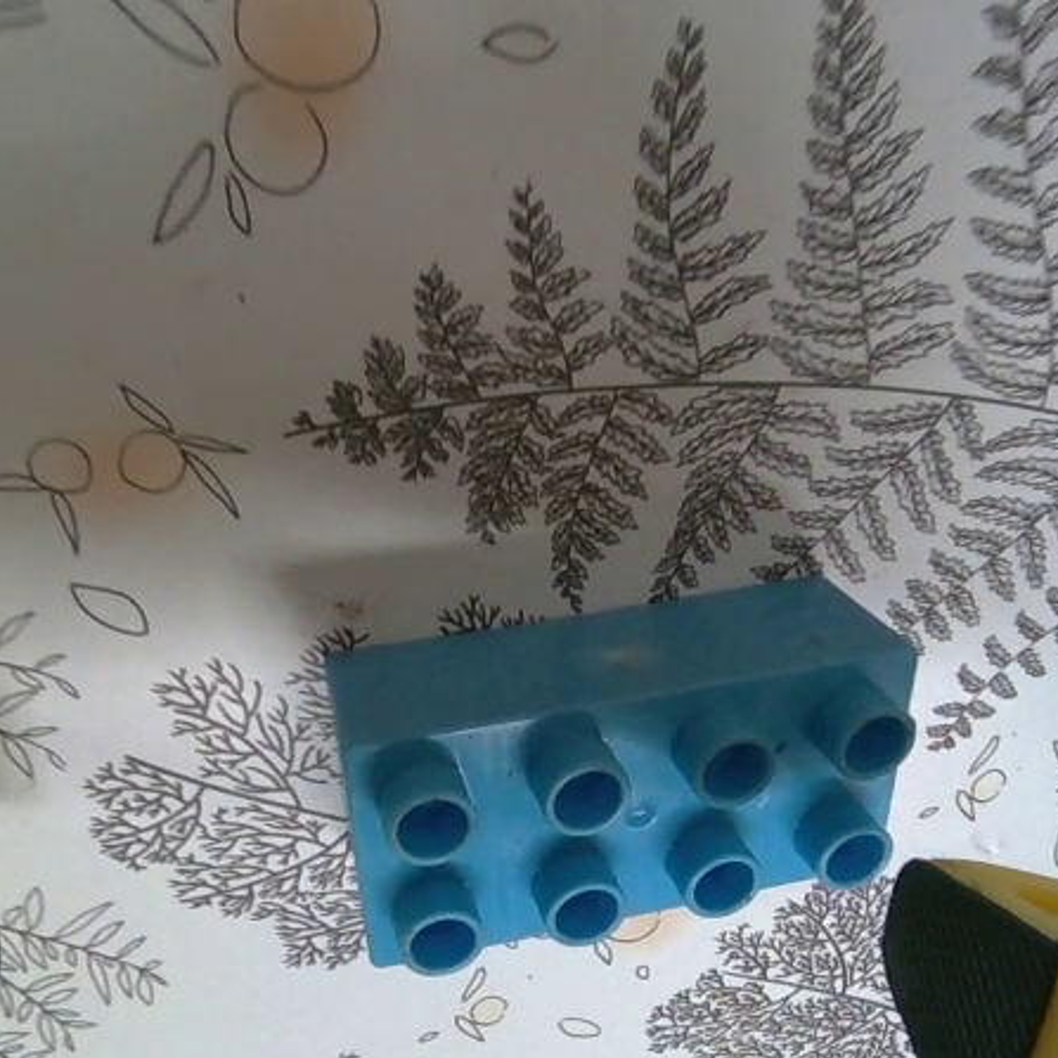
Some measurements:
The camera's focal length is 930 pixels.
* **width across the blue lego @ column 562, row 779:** 3.6 cm
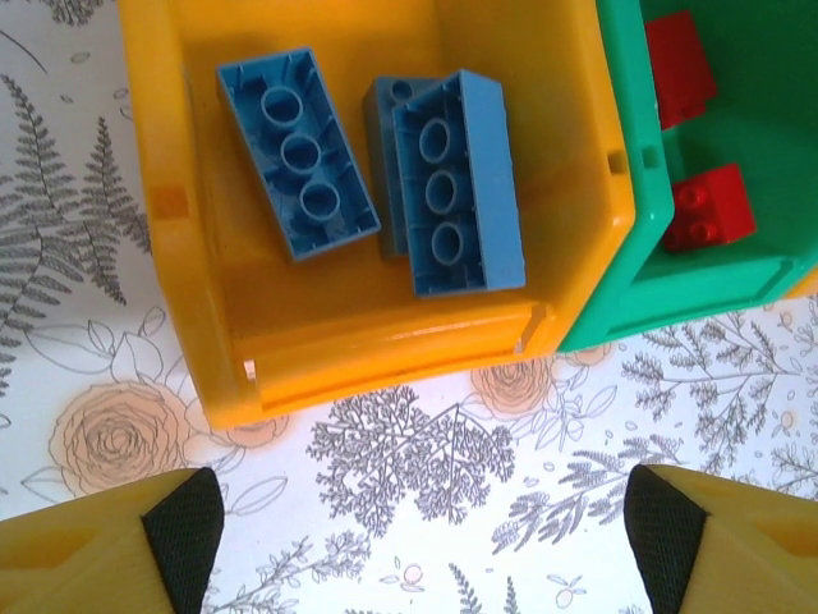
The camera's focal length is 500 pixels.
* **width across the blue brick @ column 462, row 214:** 3.6 cm
